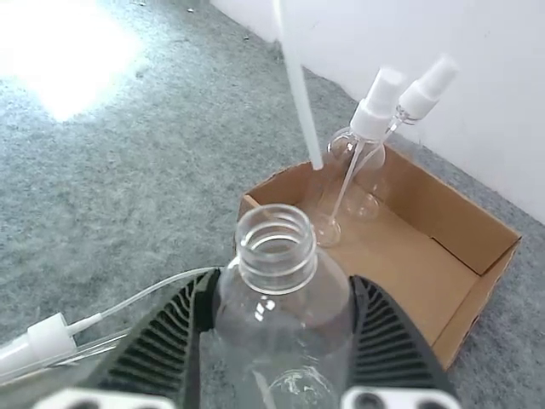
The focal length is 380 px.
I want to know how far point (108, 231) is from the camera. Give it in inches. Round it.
11 inches.
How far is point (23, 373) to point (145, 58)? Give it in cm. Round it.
38 centimeters.
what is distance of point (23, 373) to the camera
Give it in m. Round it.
0.20 meters.
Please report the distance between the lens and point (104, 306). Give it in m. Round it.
0.24 meters.
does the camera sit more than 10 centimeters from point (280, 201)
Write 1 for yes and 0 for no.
1
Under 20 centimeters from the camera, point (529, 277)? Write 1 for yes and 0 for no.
0
